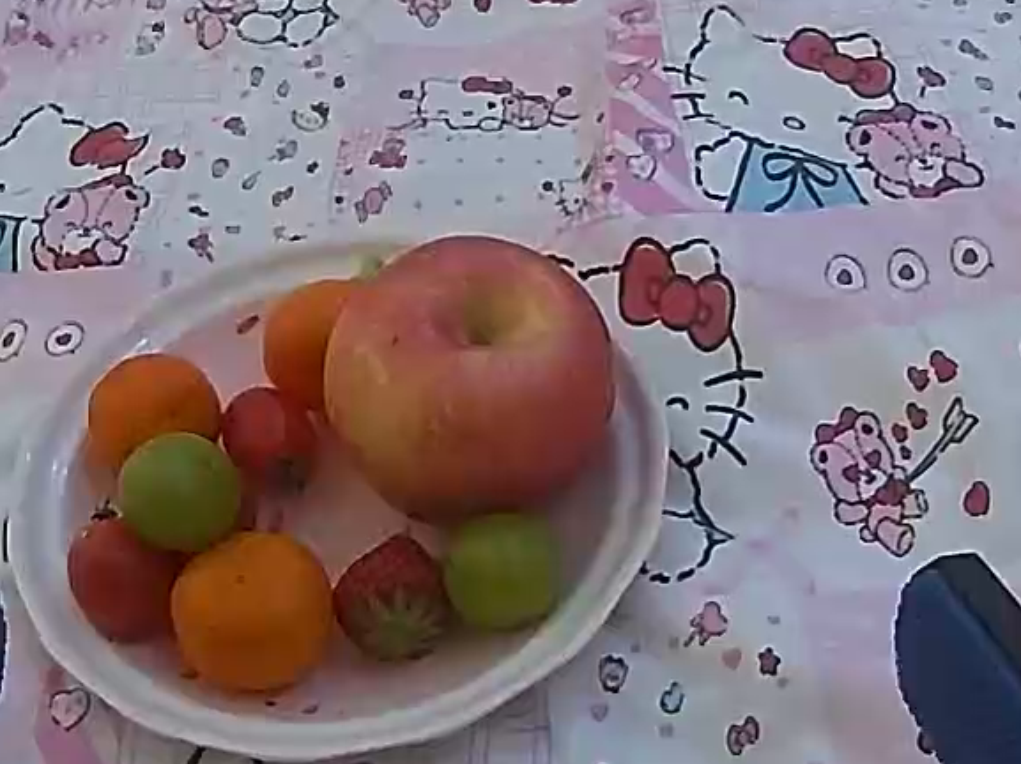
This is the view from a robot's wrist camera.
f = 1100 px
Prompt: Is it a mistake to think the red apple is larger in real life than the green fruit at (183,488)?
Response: no

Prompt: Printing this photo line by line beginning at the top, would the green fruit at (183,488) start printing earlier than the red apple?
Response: no

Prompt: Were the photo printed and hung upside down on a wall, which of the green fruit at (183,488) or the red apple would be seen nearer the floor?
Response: the red apple

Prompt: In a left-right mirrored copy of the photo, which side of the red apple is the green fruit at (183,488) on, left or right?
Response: right

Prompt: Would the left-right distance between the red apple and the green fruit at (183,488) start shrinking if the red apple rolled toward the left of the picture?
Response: yes

